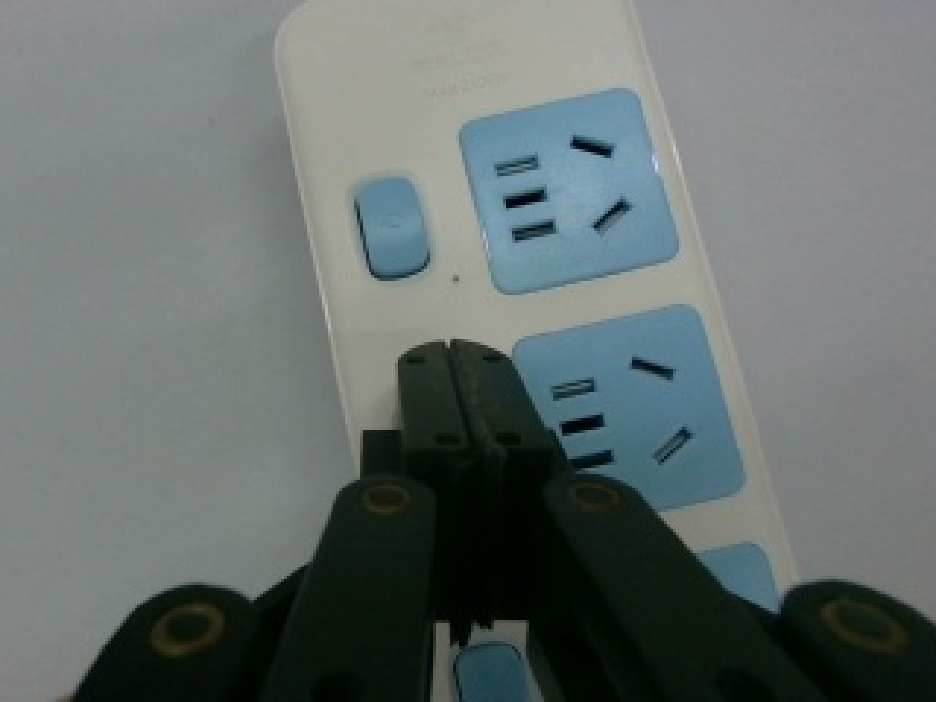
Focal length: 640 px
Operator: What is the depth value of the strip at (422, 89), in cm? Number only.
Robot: 12
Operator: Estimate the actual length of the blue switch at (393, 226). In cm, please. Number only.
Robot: 2
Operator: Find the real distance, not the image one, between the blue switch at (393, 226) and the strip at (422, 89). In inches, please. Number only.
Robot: 1
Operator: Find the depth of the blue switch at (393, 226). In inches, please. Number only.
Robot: 5
